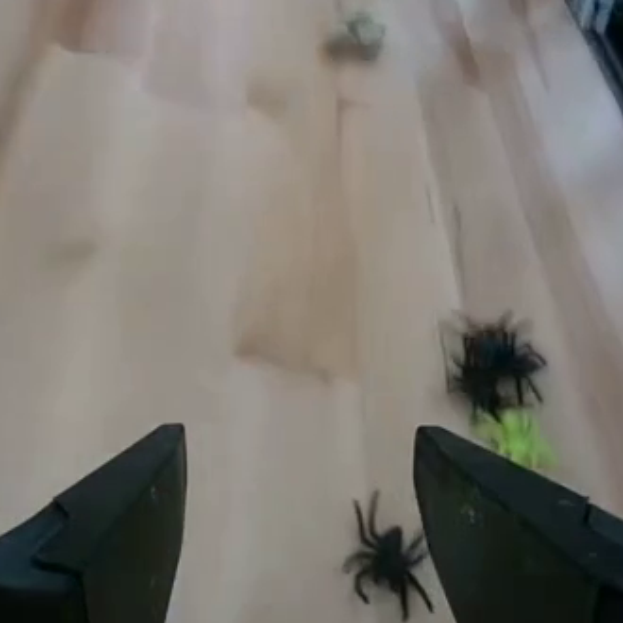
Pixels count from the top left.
Which is nearer to bumping into the top border of the picture: the lime green spider near (518, 438) or the small black spider near (387, 563)? Return JSON.
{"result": "the lime green spider"}
To slide the small black spider near (387, 563) until it touches the lime green spider near (518, 438), which way, right or left, must the small black spider near (387, 563) be pushed as seen in the image? Return JSON.
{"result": "right"}
Hauling the small black spider near (387, 563) over to the lime green spider near (518, 438), which side of the small black spider near (387, 563) is the trailing side, right or left? Return JSON.
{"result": "left"}
